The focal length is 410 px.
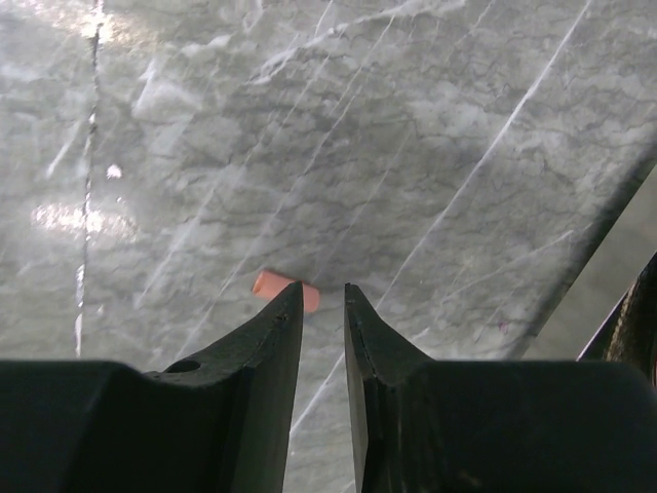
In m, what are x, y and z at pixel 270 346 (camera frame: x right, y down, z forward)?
(-0.015, 0.023, 0.093)

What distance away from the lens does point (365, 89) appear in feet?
0.583

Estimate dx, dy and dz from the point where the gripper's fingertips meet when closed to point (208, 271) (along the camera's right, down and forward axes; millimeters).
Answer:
(-53, -6, 35)

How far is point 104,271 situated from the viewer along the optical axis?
170mm

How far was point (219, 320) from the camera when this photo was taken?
193 mm

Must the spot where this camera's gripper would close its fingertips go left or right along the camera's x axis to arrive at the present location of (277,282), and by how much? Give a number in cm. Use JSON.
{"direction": "left", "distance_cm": 2.3}

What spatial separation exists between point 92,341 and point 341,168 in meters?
0.136

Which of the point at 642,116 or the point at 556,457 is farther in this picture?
the point at 642,116

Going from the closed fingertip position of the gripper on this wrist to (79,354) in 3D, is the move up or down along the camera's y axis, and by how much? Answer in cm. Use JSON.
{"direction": "down", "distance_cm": 3.1}

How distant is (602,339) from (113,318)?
24.6 centimetres

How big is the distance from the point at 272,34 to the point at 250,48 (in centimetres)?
1.0

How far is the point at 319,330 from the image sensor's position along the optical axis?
0.212m

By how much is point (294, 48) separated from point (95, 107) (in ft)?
0.260

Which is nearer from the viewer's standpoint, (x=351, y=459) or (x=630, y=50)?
(x=630, y=50)

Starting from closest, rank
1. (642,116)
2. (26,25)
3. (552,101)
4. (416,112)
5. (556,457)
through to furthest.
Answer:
(556,457) < (26,25) < (416,112) < (552,101) < (642,116)

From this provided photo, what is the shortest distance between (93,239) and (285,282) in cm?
8.4

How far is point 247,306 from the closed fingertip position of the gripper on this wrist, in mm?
60

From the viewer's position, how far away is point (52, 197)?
0.155 m

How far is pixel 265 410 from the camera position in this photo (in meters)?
0.089

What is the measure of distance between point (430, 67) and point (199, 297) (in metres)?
0.149

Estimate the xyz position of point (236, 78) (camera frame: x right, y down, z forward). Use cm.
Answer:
(-4.0, -6.6, 16.1)

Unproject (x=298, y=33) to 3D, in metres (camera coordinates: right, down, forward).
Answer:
(-0.015, -0.085, 0.162)

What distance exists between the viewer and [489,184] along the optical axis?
213mm

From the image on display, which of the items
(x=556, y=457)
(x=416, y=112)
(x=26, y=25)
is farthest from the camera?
(x=416, y=112)

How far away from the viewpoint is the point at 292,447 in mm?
233

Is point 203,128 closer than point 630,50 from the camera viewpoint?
Yes

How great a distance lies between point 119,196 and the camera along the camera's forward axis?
0.162 meters
